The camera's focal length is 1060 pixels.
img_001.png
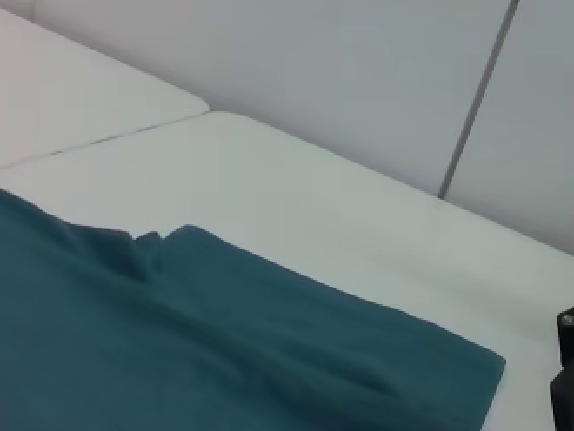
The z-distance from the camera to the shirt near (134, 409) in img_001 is 420 mm.
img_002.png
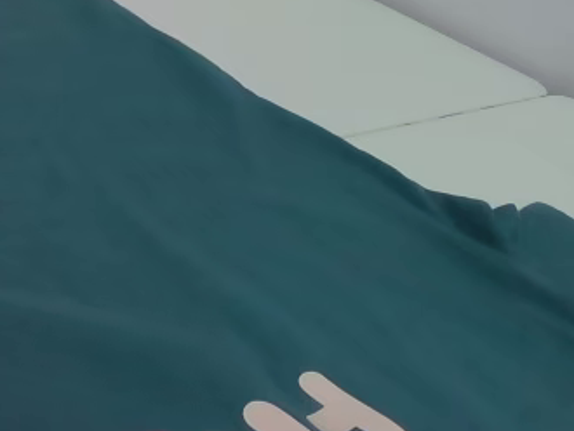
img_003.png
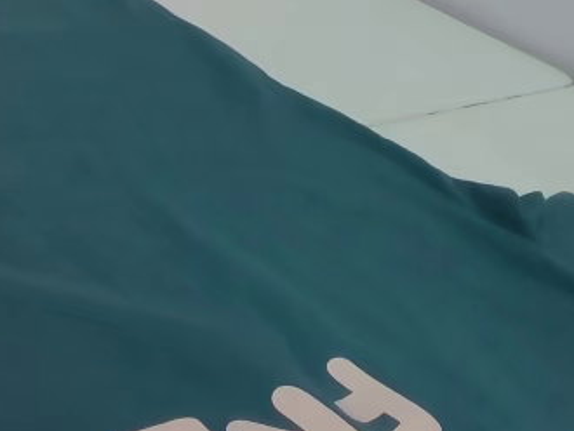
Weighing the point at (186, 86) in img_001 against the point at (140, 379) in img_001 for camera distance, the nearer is the point at (140, 379) in img_001.
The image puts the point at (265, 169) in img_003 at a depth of 509 mm.
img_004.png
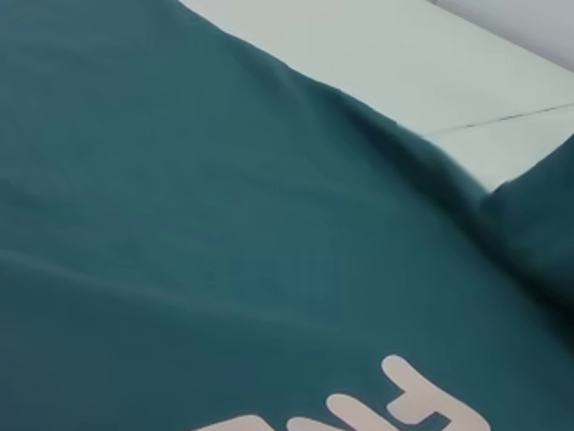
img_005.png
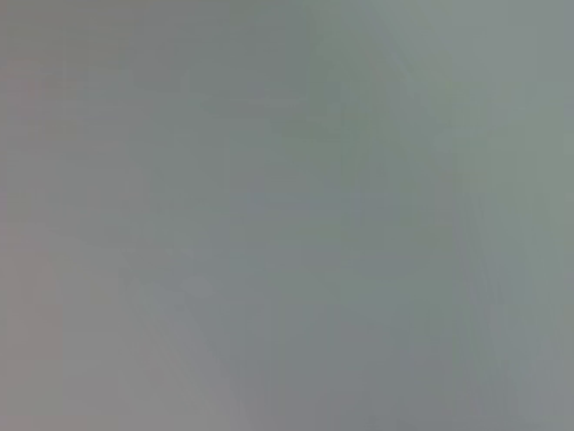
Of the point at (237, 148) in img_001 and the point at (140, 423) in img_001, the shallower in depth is the point at (140, 423) in img_001.
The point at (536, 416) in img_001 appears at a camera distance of 520 mm.
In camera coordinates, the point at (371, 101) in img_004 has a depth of 658 mm.
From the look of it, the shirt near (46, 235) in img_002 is 420 mm from the camera.
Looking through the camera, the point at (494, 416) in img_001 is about 508 mm away.
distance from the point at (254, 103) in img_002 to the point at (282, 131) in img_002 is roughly 32 mm
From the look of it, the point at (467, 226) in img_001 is 754 mm from the camera.
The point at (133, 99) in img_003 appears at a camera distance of 541 mm.
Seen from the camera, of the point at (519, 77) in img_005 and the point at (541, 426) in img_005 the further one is the point at (519, 77) in img_005.
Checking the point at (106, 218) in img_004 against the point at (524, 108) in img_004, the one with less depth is the point at (106, 218) in img_004.
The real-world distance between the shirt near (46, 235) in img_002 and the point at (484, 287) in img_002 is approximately 194 mm.
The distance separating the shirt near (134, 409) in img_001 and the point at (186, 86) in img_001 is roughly 490 mm.
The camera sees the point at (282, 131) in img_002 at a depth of 577 mm.
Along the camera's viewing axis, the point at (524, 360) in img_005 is 422 mm out.
